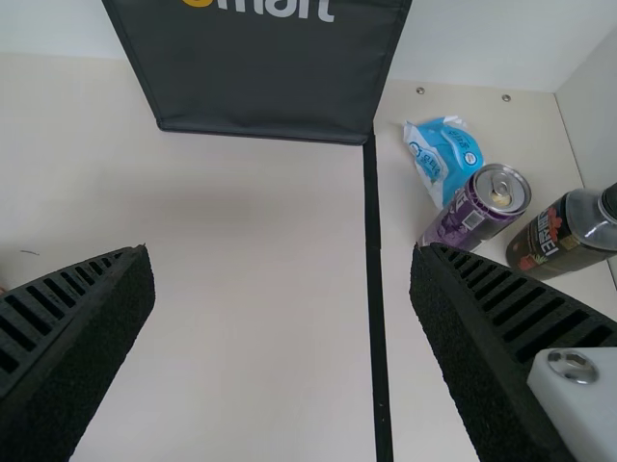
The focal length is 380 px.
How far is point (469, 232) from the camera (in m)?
0.372
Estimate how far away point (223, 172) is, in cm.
50.1
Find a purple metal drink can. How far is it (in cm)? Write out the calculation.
Pixel: (494, 197)
Endpoints: (455, 194), (494, 234)
Apparent span = sqrt((494 - 455)**2 + (234 - 194)**2) = 56 px
Real span ~ 5.2 cm
Depth = focal length * real span / apparent span = 380 * 5.2 / 56 = 35.3 cm
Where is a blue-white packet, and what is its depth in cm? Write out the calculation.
Pixel: (446, 153)
Endpoints: (416, 169), (473, 140)
Apparent span = sqrt((473 - 416)**2 + (169 - 140)**2) = 64 px
Real span ~ 8.0 cm
Depth = focal length * real span / apparent span = 380 * 8.0 / 64 = 47.5 cm
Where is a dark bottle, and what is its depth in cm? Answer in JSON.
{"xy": [571, 236], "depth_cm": 36.9}
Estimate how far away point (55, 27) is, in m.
0.526
